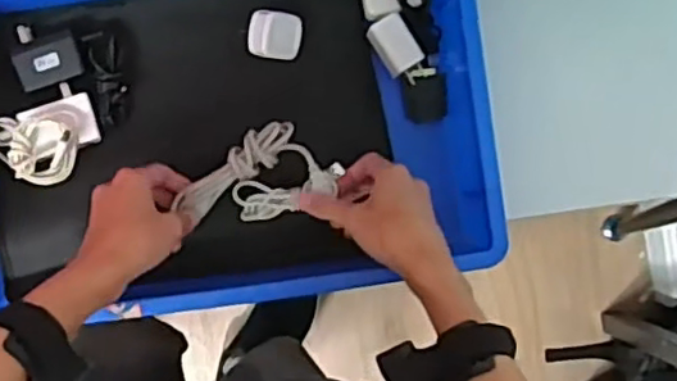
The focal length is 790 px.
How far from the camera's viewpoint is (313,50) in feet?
2.375

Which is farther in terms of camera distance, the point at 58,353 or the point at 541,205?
the point at 541,205

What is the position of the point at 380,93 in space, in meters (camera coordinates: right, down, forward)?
(0.038, -0.088, 0.718)

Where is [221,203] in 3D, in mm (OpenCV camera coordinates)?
(-104, 11, 698)

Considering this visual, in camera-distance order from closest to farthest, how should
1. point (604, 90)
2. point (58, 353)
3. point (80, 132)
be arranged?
point (58, 353) < point (80, 132) < point (604, 90)

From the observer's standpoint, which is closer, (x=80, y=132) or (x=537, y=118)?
(x=80, y=132)

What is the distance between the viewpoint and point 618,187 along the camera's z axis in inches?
30.27

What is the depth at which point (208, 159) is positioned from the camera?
71.8 centimetres

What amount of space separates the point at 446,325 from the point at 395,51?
0.253m

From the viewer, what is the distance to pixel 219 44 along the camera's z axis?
71.1 centimetres

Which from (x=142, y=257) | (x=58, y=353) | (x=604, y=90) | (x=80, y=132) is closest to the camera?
(x=58, y=353)

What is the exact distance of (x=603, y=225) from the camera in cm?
148.2

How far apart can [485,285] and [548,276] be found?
0.117m

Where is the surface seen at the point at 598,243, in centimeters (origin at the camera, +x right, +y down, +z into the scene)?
(47.6, 9.6, 148.2)

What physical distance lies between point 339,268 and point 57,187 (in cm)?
25.3

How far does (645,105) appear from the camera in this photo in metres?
0.755

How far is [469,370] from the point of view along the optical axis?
20.38 inches

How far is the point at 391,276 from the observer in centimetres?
62.3

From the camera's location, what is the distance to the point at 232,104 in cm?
72.4

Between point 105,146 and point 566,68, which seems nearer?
point 105,146

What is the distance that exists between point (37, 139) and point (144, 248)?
0.525 ft

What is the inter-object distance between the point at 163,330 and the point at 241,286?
0.437m

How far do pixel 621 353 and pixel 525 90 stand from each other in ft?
2.627
